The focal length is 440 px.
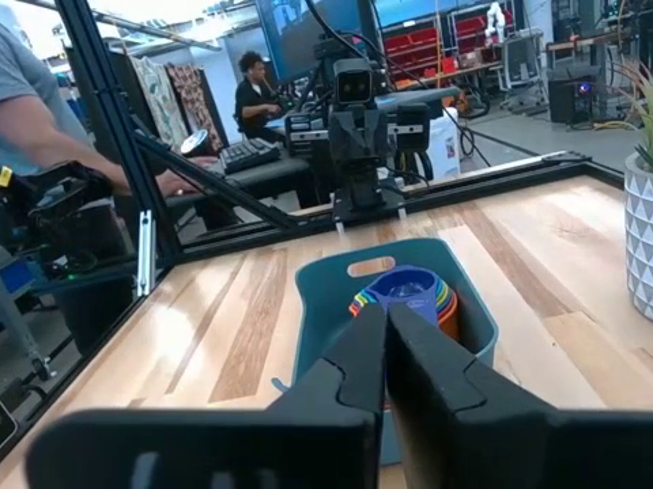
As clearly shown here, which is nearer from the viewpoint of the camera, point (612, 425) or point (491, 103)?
point (612, 425)

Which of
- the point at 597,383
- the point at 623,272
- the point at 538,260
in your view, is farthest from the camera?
the point at 538,260

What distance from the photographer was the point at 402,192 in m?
0.784

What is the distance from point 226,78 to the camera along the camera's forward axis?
4.738 m

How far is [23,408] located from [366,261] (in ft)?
1.294

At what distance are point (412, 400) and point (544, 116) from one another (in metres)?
5.577

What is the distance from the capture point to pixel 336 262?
0.439 m

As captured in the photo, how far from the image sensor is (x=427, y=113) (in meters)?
0.575

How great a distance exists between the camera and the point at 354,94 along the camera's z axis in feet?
1.878

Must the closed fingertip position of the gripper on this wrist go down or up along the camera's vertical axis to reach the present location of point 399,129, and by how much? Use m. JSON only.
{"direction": "up", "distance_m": 0.173}

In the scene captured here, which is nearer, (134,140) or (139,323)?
(139,323)

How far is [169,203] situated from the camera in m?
0.833

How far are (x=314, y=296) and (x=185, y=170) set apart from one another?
1.375ft

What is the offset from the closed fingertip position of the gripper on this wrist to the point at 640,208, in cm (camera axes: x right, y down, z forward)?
(22.8, -4.8, 22.2)

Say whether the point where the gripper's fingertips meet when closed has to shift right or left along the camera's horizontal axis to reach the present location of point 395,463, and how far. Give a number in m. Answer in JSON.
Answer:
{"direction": "right", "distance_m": 0.031}

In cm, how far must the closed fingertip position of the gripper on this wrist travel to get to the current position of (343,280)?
33.8

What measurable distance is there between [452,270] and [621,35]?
4982 millimetres

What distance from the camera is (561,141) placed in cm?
389.9

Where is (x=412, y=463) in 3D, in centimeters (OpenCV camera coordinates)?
(1.6, 4.0, 7.9)

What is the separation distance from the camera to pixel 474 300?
31.0cm

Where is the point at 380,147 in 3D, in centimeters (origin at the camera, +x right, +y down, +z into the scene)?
(6.9, -12.3, 55.9)

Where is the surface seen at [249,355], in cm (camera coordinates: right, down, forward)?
(-8.1, 11.7, 46.8)

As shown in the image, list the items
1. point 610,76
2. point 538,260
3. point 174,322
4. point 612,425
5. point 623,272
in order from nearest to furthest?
point 612,425 → point 623,272 → point 538,260 → point 174,322 → point 610,76

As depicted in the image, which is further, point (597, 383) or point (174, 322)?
point (174, 322)

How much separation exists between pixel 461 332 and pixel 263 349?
218 mm

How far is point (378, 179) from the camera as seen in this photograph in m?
0.775

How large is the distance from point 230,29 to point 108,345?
4242 mm
